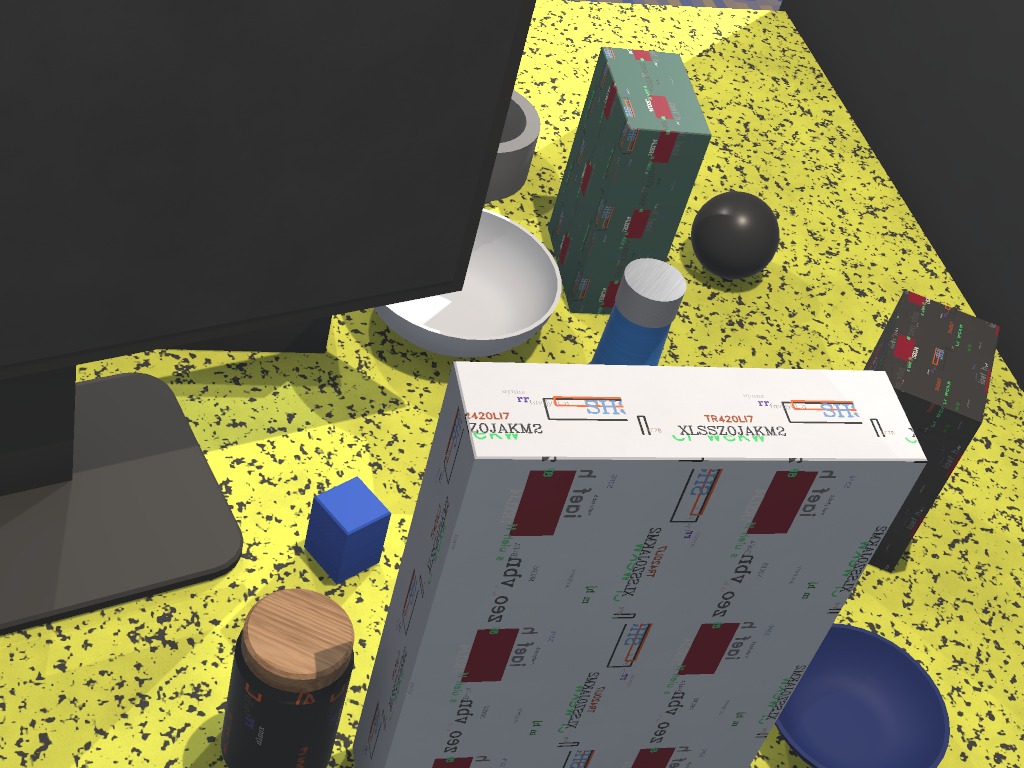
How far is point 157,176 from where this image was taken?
81.6cm

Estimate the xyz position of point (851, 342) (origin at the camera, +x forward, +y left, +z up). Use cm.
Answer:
(123.2, -26.0, 3.2)

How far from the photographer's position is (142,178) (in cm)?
81.3

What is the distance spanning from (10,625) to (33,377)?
137 mm

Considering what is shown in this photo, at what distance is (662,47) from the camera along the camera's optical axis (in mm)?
1475

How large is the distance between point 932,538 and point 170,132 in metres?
0.594

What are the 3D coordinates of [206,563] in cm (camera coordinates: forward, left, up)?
(94.4, 17.9, -10.5)

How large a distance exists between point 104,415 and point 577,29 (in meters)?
0.653

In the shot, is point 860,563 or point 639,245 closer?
point 860,563

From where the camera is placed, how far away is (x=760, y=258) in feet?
3.992

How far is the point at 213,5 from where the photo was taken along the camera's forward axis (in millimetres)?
758

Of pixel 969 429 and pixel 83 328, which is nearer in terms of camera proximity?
pixel 83 328

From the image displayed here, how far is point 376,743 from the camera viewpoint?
82.4 centimetres

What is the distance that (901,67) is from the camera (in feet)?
4.526

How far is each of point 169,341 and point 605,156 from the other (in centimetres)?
35.9

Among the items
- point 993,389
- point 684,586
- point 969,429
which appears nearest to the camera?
point 684,586

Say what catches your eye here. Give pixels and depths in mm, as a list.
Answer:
- box (626,173): 1097 mm
- jar (288,682): 787 mm

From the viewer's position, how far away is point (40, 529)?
3.071 ft
